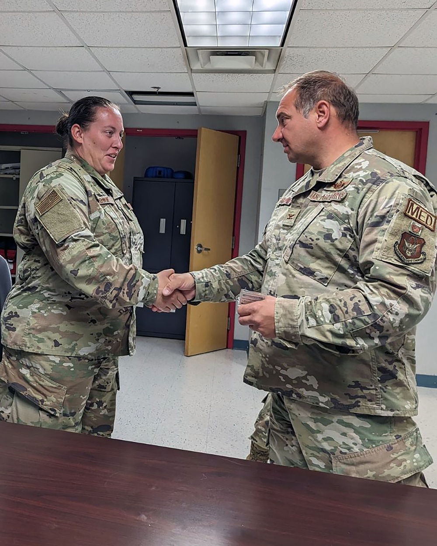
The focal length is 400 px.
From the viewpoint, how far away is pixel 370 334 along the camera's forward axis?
3.09ft

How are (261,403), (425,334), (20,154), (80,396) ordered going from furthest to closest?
(20,154), (425,334), (261,403), (80,396)

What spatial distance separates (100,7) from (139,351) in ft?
9.78

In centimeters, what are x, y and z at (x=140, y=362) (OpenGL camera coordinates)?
(-73, -84, -375)

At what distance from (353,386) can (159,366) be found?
2.83 m

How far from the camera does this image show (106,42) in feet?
8.68

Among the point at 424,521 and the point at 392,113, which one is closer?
the point at 424,521

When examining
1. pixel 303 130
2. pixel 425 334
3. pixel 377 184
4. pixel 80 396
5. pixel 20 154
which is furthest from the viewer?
pixel 20 154

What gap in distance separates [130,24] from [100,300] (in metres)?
1.93

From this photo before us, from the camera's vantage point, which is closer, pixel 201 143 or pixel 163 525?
pixel 163 525

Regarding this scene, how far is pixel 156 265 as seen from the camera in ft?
15.3

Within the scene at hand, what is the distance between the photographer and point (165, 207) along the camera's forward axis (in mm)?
4566

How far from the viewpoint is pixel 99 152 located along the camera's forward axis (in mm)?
1552

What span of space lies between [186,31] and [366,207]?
214 centimetres

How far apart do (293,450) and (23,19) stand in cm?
276

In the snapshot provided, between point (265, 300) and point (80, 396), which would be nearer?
point (265, 300)

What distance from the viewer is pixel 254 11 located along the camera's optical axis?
233cm

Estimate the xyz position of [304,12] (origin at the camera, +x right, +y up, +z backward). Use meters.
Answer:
(0.47, 1.43, -2.18)

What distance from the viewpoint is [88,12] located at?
89.9 inches

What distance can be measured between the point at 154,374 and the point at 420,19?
3.09 meters

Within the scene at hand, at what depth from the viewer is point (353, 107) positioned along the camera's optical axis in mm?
1223

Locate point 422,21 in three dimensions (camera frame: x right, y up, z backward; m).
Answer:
(1.14, 1.40, -2.23)

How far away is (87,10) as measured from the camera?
2.26 m
